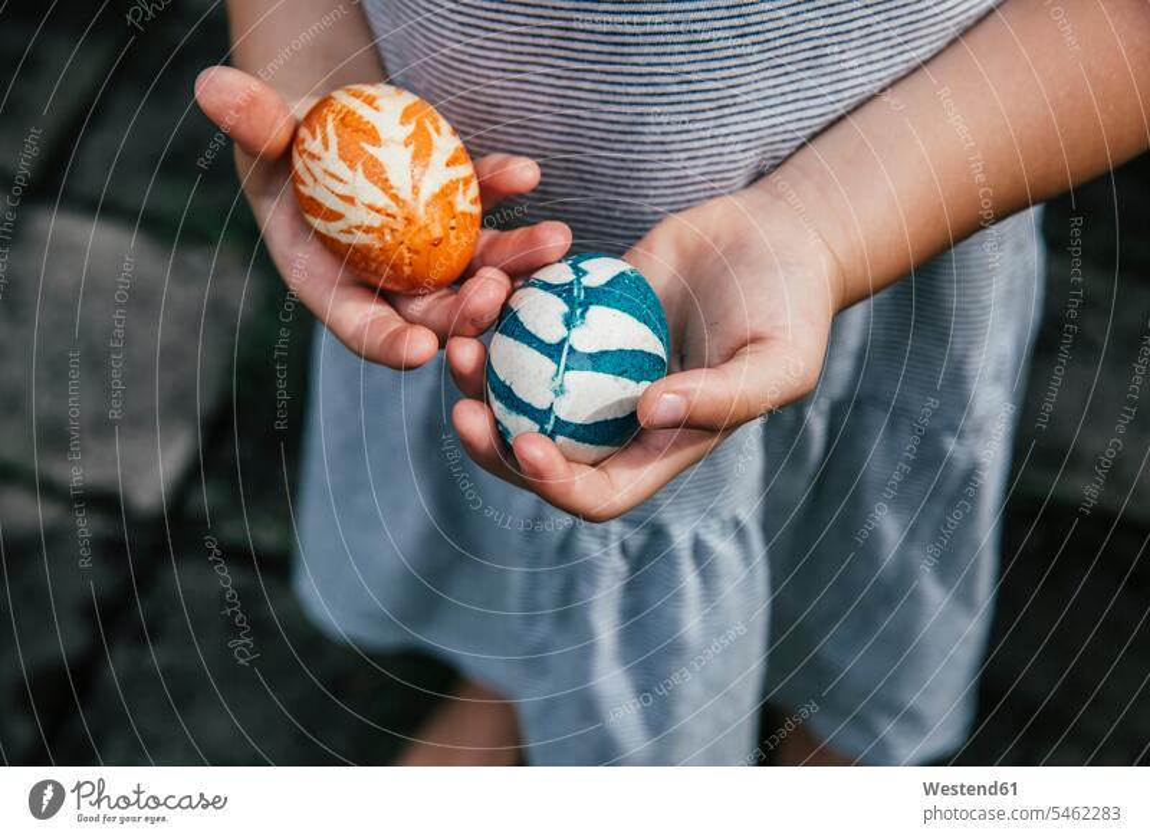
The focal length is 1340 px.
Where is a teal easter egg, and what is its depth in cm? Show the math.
Position in the image: (577, 355)
Edge pixels: (545, 435), (617, 259)
Size in the image = sqrt((617 - 545)**2 + (435 - 259)**2) = 190 px
Real size ~ 4.7 cm
Depth = focal length * real size / size in the image = 1340 * 4.7 / 190 = 33.1 cm
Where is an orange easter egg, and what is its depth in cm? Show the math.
Position in the image: (387, 186)
Edge pixels: (325, 97), (453, 281)
Size in the image = sqrt((453 - 325)**2 + (281 - 97)**2) = 224 px
Real size ~ 5.7 cm
Depth = focal length * real size / size in the image = 1340 * 5.7 / 224 = 34.1 cm
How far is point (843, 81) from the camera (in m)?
0.33
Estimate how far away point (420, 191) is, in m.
0.34
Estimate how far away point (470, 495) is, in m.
0.40
